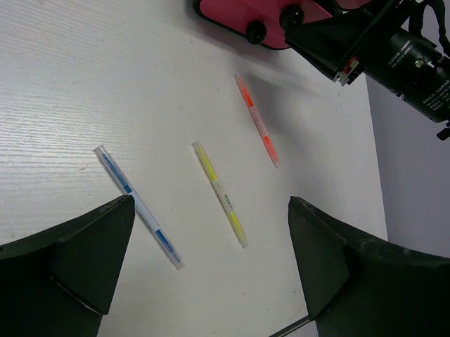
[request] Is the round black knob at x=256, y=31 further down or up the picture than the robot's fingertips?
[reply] The round black knob at x=256, y=31 is further up in the picture.
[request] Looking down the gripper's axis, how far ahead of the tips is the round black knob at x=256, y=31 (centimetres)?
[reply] It's 30.8 centimetres.
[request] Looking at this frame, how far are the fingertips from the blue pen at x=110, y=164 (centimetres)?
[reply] 15.5 centimetres from the fingertips.
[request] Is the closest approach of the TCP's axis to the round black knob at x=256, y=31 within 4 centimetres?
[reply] No.
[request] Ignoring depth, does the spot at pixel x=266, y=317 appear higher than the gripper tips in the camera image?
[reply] No.
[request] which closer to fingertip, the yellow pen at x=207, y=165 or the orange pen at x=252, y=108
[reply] It would be the yellow pen.
